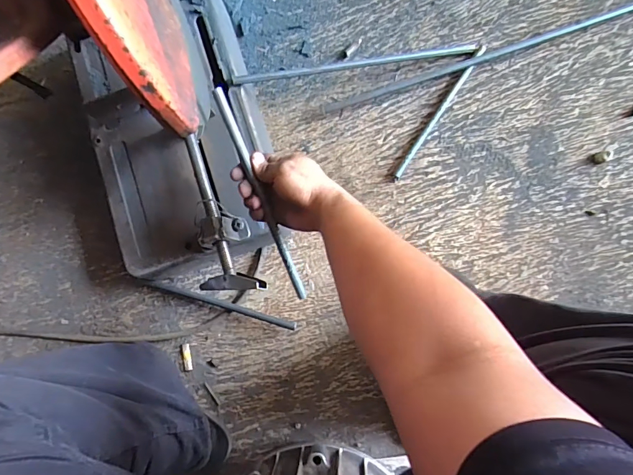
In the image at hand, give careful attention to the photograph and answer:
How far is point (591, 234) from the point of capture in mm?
609

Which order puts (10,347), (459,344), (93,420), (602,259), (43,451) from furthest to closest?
(10,347) > (602,259) > (93,420) > (43,451) > (459,344)

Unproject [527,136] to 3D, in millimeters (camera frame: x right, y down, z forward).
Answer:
(332, -159, 635)

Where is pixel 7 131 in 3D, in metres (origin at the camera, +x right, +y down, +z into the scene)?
(-0.549, -0.188, 0.716)

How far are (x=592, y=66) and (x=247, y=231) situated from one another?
1.957 ft

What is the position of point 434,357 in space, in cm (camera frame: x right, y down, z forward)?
(7.7, 7.8, 26.3)

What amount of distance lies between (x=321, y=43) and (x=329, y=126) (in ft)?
0.478

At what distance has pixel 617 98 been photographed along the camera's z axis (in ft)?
2.067

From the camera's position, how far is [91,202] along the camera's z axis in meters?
0.687

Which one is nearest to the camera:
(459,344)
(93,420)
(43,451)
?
(459,344)

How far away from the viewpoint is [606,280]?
0.601 metres

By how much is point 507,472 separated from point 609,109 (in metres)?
0.656

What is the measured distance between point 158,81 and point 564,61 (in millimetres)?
632

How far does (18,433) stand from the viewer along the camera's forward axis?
0.309 meters

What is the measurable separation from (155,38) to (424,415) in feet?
1.091

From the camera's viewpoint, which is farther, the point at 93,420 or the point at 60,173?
the point at 60,173

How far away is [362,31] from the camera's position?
0.676m

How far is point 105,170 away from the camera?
0.626m

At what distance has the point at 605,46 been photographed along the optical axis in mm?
635

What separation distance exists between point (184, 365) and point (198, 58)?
480mm

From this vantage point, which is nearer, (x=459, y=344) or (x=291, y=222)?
(x=459, y=344)

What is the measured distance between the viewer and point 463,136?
2.111ft

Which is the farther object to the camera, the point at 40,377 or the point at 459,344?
the point at 40,377
